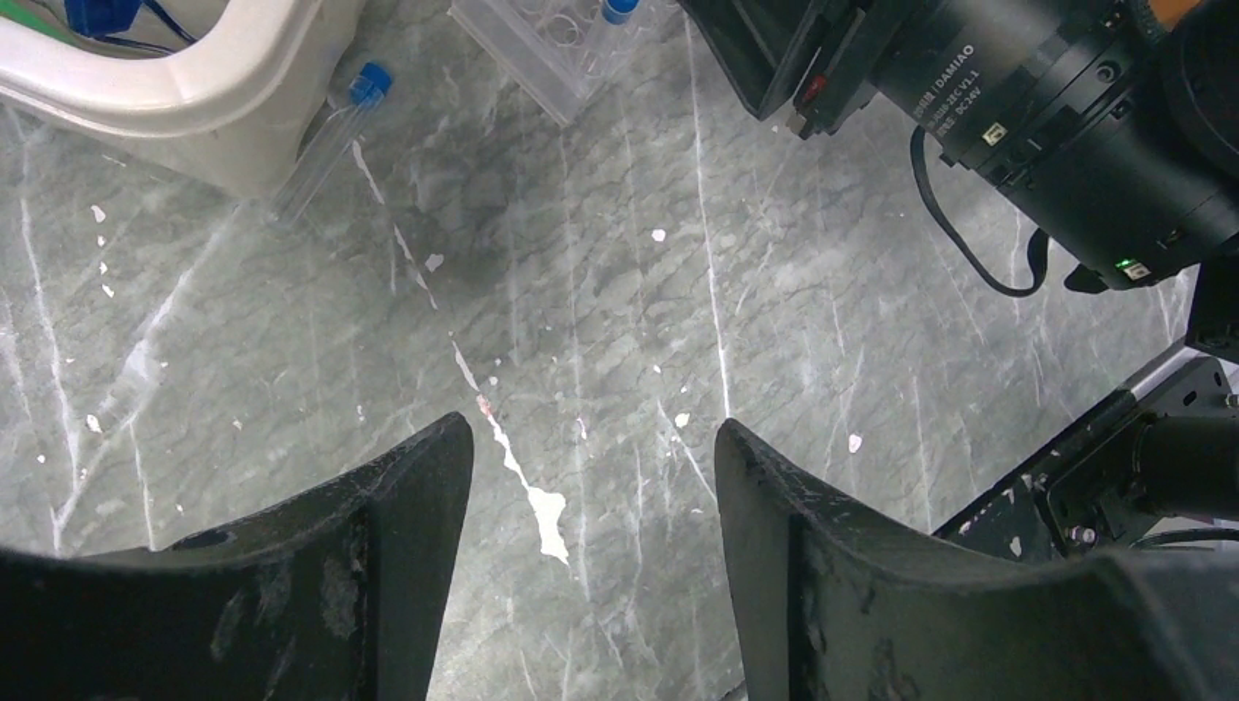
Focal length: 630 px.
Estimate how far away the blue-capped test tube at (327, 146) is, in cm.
27.3
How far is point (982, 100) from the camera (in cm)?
18.4
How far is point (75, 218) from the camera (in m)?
0.243
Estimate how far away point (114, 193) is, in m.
0.248
